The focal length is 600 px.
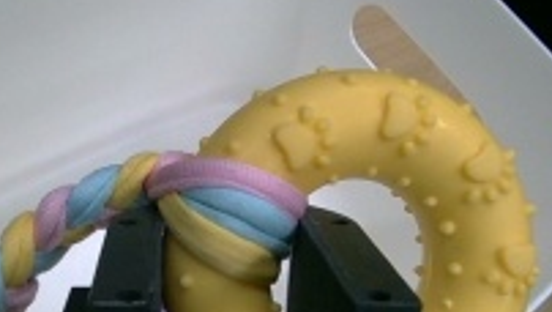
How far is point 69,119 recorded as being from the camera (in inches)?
10.97

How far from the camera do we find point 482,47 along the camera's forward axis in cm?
25.5

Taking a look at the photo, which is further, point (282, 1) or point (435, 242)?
point (282, 1)

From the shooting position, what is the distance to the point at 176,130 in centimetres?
33.2

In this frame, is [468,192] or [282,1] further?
[282,1]

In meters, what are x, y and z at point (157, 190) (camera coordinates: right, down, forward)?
(-0.020, 0.006, 0.096)

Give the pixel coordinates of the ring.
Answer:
(414,206)

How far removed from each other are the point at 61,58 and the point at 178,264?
0.576 feet

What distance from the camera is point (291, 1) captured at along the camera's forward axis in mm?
307

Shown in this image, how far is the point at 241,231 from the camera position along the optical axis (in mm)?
94

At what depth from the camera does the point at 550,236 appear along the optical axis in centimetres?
23.7

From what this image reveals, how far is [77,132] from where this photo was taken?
0.959 feet

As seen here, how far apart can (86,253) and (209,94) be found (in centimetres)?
11.6

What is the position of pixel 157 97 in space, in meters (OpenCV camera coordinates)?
(-0.064, -0.032, 0.318)

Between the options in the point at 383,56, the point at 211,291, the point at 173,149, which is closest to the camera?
the point at 211,291

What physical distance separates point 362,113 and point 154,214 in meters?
0.038

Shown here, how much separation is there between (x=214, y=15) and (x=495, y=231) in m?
0.220

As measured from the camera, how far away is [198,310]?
0.304 ft
